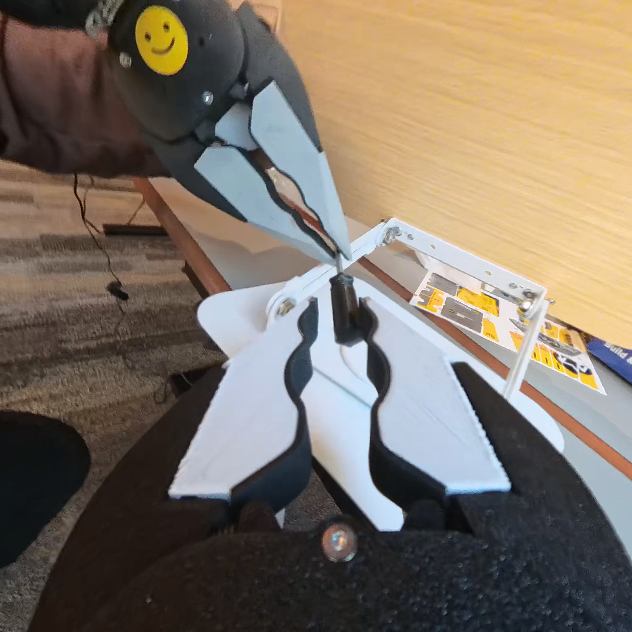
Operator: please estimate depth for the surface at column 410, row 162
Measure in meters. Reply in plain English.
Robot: The surface at column 410, row 162 lies at roughly 0.243 m from the camera.
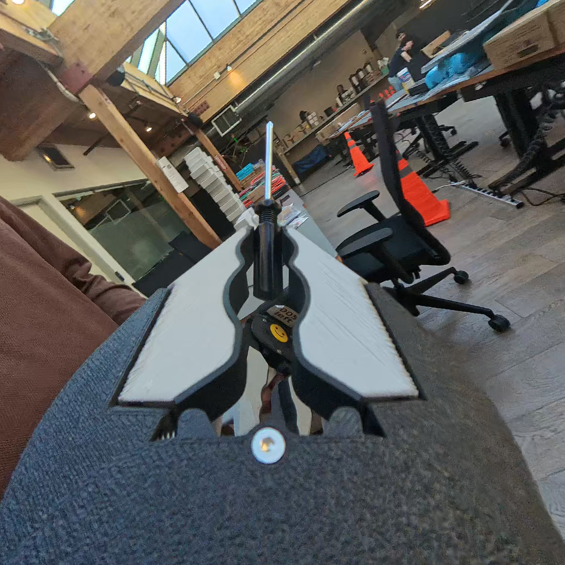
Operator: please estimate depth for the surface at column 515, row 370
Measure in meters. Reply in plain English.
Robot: The surface at column 515, row 370 lies at roughly 1.128 m from the camera.
